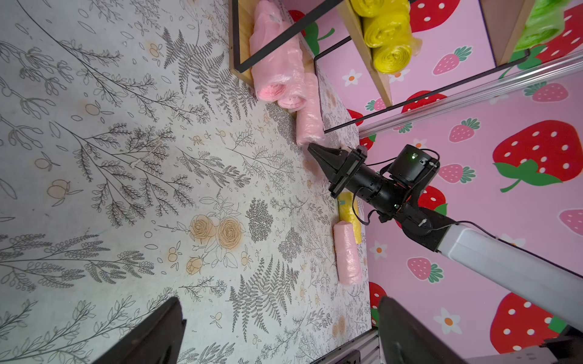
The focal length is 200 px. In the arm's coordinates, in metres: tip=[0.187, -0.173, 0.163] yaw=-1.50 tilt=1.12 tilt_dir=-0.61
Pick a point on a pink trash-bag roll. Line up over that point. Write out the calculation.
Pink trash-bag roll: at (345, 241)
Going straight down, the gripper lands at: (149, 282)
Error right in the picture ≈ 0.404 m
Error up in the picture ≈ 0.053 m
Picture right, in the arm's axes = (cos(yaw), sin(yaw)) = (cos(-1.50), sin(-1.50)) = (0.071, -0.997)
Picture up, in the arm's axes = (-sin(yaw), cos(yaw)) = (0.997, 0.071)
Move = error right · picture right + error up · picture up = 0.404 · (0.071, -0.997) + 0.053 · (0.997, 0.071) = (0.082, -0.399) m
New position = tip + move = (0.187, -0.173) + (0.082, -0.399) = (0.269, -0.572) m
Length of the move = √(0.082² + (-0.399)²) = 0.407 m
Lined up already (within 0.02 m)? 0.407 ≥ 0.02, so no
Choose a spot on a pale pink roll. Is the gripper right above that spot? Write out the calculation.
Pale pink roll: at (308, 120)
Going straight down, the gripper lands at: (149, 282)
Error right in the picture ≈ 0.226 m
Error up in the picture ≈ 0.267 m
Picture right, in the arm's axes = (cos(yaw), sin(yaw)) = (cos(-1.50), sin(-1.50)) = (0.071, -0.997)
Picture up, in the arm's axes = (-sin(yaw), cos(yaw)) = (0.997, 0.071)
Move = error right · picture right + error up · picture up = 0.226 · (0.071, -0.997) + 0.267 · (0.997, 0.071) = (0.282, -0.206) m
New position = tip + move = (0.187, -0.173) + (0.282, -0.206) = (0.469, -0.379) m
Length of the move = √(0.282² + (-0.206)²) = 0.349 m
Lined up (within 0.02 m)? 0.349 ≥ 0.02, so no
